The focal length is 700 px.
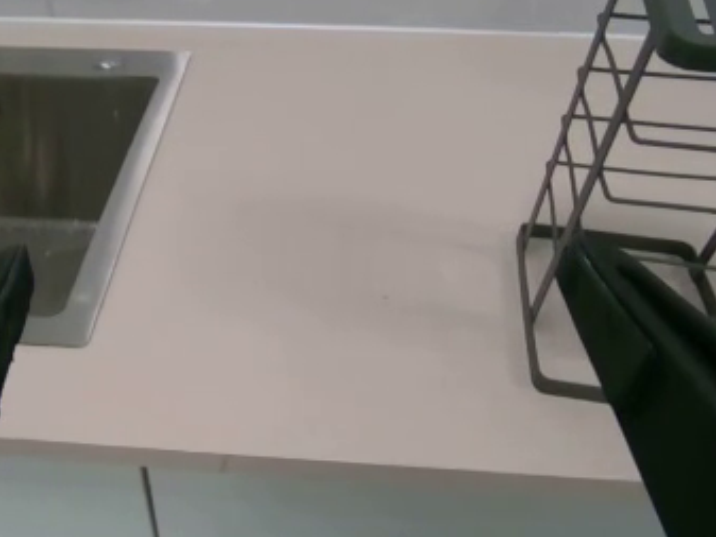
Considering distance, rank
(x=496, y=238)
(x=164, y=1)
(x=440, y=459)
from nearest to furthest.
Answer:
(x=440, y=459)
(x=496, y=238)
(x=164, y=1)

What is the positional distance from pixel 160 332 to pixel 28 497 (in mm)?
127

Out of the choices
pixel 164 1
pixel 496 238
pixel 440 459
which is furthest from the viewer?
pixel 164 1

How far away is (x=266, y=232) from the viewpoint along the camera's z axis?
0.477 meters

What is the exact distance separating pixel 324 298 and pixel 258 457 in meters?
0.127

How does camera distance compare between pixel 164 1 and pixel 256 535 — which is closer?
pixel 256 535

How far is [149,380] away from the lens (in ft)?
1.177

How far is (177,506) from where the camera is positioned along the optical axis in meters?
0.384

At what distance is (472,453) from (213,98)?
0.418 m

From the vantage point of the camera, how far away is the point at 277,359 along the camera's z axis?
38.4 centimetres

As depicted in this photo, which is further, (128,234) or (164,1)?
(164,1)

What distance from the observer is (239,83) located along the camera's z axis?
65.6cm

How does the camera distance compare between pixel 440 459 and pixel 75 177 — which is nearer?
pixel 440 459

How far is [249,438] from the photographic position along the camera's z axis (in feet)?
1.108

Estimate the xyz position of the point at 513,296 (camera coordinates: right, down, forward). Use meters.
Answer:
(0.094, 0.018, 0.452)

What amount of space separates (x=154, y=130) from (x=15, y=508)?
0.323m

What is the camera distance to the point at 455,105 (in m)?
0.662

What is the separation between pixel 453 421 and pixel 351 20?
555mm

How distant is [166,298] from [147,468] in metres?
0.119

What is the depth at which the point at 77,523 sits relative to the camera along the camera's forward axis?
0.396 meters

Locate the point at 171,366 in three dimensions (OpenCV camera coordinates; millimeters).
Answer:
(-104, 54, 370)

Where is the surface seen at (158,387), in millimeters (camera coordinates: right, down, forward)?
(-108, 64, 357)

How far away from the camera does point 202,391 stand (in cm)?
35.8
